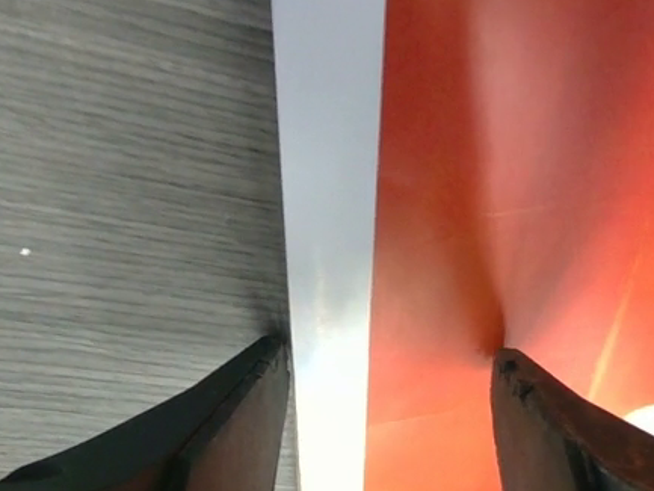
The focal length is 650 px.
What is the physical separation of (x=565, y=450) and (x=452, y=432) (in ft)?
0.291

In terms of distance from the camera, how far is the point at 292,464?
18.0 cm

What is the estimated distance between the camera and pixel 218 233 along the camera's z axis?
0.131 metres

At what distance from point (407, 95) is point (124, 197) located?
0.055 meters

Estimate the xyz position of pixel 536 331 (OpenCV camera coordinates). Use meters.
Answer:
(0.049, 0.020, 0.146)

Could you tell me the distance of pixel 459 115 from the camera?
0.371 feet

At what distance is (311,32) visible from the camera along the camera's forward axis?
0.104 metres

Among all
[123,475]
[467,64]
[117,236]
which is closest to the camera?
[123,475]

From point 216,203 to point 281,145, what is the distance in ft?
0.065

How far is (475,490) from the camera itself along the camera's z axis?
185 mm

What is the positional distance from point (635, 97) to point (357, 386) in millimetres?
85

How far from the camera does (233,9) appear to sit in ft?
0.345

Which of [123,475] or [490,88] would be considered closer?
[123,475]

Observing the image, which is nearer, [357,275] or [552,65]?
[552,65]

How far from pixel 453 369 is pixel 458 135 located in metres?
0.061

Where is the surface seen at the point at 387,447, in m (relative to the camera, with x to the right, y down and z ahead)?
(0.016, 0.052, 0.166)

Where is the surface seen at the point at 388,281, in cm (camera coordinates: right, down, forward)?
(1.3, 0.8, 13.4)

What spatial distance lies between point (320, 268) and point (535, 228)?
0.044 metres

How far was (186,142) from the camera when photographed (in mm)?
119

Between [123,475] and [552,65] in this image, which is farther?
[552,65]

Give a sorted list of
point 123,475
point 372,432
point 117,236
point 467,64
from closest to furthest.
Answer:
point 123,475
point 467,64
point 117,236
point 372,432

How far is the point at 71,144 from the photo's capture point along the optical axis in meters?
0.118

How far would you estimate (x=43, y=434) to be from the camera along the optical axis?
6.57 inches
